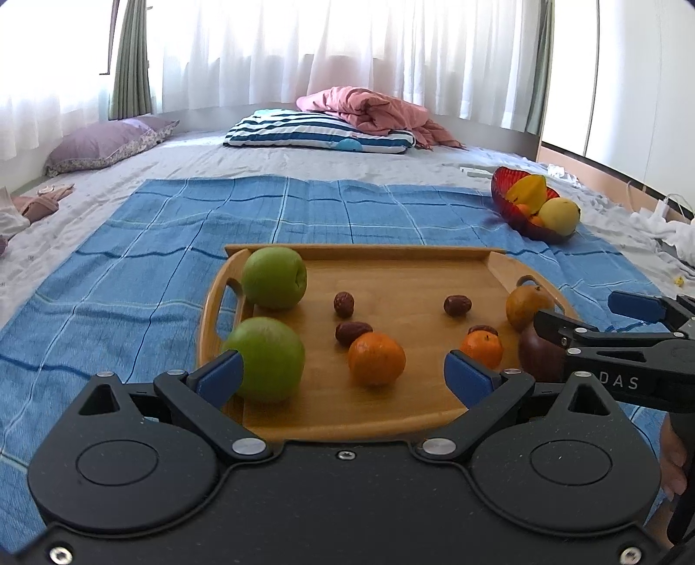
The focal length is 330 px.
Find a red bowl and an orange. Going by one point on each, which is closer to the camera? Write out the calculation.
Red bowl: at (505, 177), depth: about 62.4 cm
Orange: at (375, 356), depth: about 22.1 cm
Compare the depths: 22.1 < 62.4
Closer to the camera: orange
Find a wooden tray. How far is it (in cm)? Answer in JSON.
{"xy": [399, 287], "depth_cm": 35.3}
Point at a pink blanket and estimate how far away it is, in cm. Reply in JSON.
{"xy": [372, 112], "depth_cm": 107.8}
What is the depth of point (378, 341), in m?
0.23
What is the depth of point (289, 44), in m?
1.31
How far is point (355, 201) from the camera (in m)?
0.58
